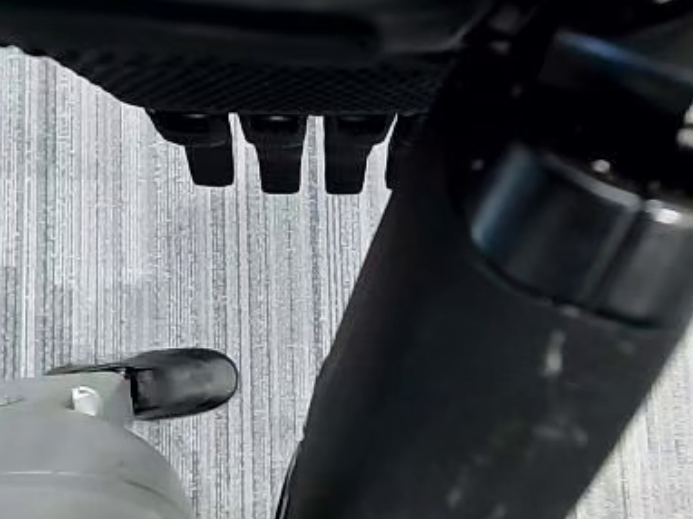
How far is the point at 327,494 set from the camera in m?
0.062

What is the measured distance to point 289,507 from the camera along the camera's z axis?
0.071 meters

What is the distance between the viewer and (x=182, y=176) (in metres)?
0.603

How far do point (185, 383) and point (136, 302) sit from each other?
10.4 cm

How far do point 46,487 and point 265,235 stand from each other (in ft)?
1.574

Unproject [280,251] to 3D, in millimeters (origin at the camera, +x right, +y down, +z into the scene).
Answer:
(-75, -9, 627)

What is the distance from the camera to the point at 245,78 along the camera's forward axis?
7.0cm

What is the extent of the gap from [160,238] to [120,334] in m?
0.110

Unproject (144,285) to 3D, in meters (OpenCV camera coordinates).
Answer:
(-0.215, 0.028, 0.577)

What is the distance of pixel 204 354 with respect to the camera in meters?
0.574

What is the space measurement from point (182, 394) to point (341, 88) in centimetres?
52.0

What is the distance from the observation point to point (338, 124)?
0.121 meters

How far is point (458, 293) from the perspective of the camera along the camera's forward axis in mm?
47

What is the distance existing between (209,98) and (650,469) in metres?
0.840

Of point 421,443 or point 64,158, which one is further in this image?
point 64,158

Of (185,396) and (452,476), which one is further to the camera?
(185,396)

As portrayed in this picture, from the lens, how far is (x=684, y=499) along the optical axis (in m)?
0.752

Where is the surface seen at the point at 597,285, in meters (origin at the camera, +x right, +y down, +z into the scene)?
(0.019, 0.002, 0.043)

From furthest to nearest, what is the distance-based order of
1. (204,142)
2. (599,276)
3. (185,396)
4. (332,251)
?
(332,251) > (185,396) > (204,142) > (599,276)

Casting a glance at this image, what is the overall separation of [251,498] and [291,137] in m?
0.537

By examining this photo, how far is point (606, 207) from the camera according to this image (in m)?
0.041

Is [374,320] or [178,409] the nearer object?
[374,320]

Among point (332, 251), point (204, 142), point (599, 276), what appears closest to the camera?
point (599, 276)
